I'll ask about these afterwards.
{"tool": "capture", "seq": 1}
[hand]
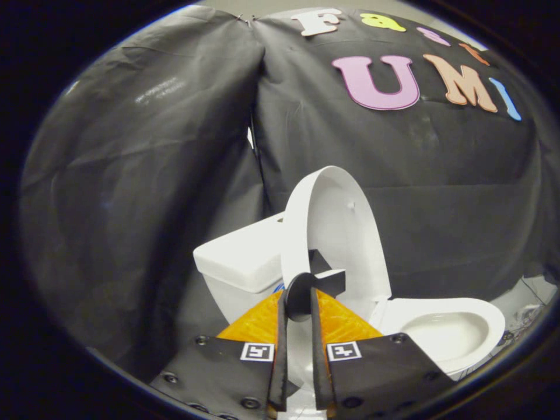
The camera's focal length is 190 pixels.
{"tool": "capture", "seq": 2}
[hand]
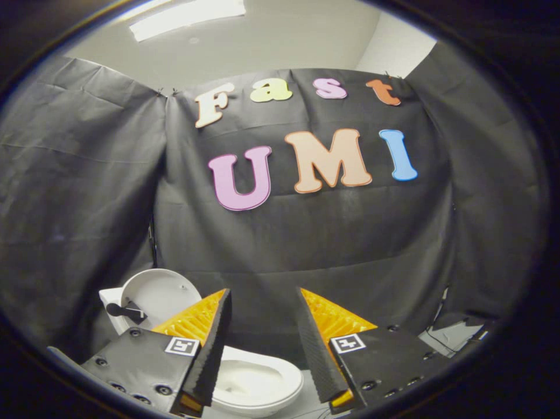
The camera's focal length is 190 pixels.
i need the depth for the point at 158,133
88.0cm

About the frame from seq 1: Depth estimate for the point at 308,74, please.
56.0cm

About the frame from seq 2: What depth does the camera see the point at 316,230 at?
75.8cm

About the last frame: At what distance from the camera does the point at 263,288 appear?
74.3cm

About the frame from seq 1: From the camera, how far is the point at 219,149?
48.0cm

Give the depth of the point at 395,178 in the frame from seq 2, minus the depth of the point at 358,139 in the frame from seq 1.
18.2cm

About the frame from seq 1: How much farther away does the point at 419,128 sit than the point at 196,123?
7.4cm

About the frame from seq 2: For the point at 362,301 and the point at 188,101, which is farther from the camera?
the point at 188,101

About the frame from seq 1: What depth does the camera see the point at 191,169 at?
40.3cm

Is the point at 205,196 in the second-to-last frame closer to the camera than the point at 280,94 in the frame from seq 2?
yes

